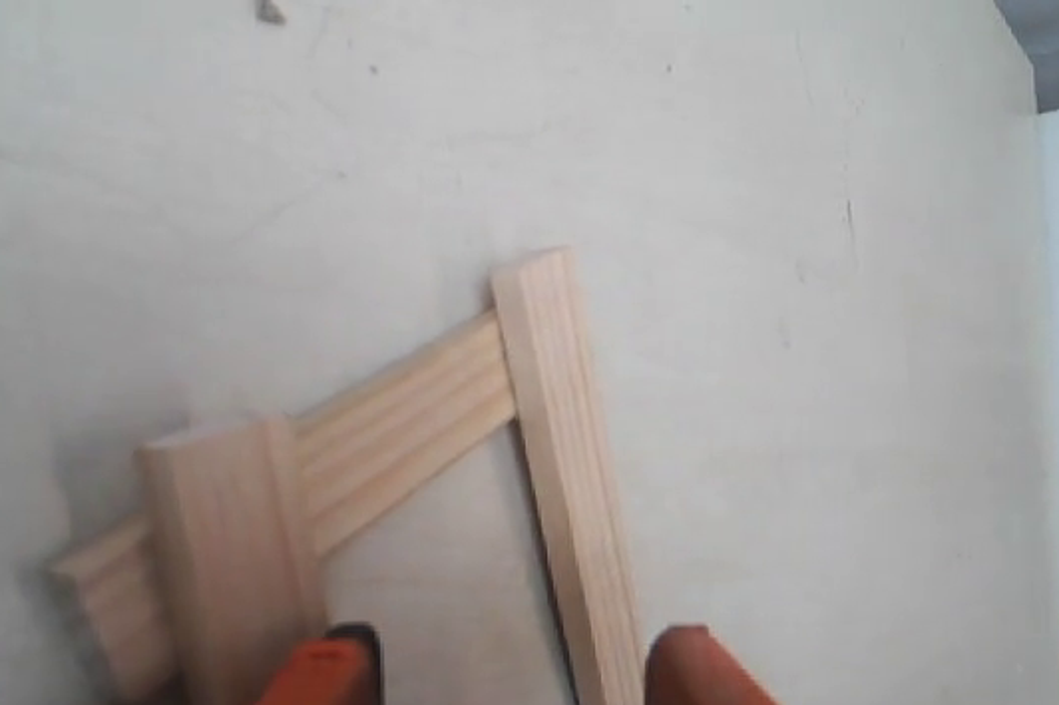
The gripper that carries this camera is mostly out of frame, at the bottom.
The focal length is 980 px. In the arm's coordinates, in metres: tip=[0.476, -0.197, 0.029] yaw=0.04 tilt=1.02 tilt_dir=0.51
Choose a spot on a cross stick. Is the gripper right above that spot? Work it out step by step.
Cross stick: at (401, 429)
Where the gripper would land: (297, 659)
Error right in the image ≈ 0.018 m
Error up in the image ≈ 0.033 m
Image right, in the arm's axes = (cos(yaw), sin(yaw)) = (cos(0.04), sin(0.04)) = (0.999, 0.040)
Image up, in the arm's axes = (-sin(yaw), cos(yaw)) = (-0.040, 0.999)
Move = error right · image right + error up · image up = 0.018 · (0.999, 0.040) + 0.033 · (-0.040, 0.999) = (0.017, 0.034) m
Goal = tip + move = (0.476, -0.197) + (0.017, 0.034) = (0.493, -0.163) m
Distance to move = √(0.017² + 0.034²) = 0.038 m
Lined up (within 0.02 m)? 0.038 ≥ 0.02, so no
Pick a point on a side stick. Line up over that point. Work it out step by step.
Side stick: at (576, 518)
Where the gripper would land: (297, 659)
Error right in the image ≈ 0.061 m
Error up in the image ≈ 0.018 m
Image right, in the arm's axes = (cos(yaw), sin(yaw)) = (cos(0.04), sin(0.04)) = (0.999, 0.040)
Image up, in the arm's axes = (-sin(yaw), cos(yaw)) = (-0.040, 0.999)
Move = error right · image right + error up · image up = 0.061 · (0.999, 0.040) + 0.018 · (-0.040, 0.999) = (0.060, 0.020) m
Goal = tip + move = (0.476, -0.197) + (0.060, 0.020) = (0.536, -0.177) m
Distance to move = √(0.060² + 0.020²) = 0.063 m
Lined up before moving (within 0.02 m)? 0.063 ≥ 0.02, so no
